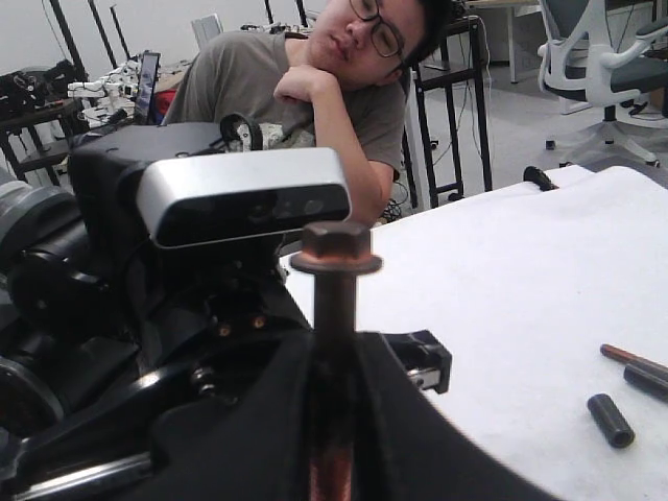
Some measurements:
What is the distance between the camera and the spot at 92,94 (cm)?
227.3 cm
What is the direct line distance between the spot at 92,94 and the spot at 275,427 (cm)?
251.7 cm
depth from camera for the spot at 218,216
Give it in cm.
17.0 cm
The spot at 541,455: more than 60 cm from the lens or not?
No
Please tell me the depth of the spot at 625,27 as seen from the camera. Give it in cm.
326.2 cm
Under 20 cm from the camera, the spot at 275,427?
Yes
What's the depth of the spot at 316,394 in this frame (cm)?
11.0 cm
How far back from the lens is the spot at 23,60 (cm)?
351.7 cm
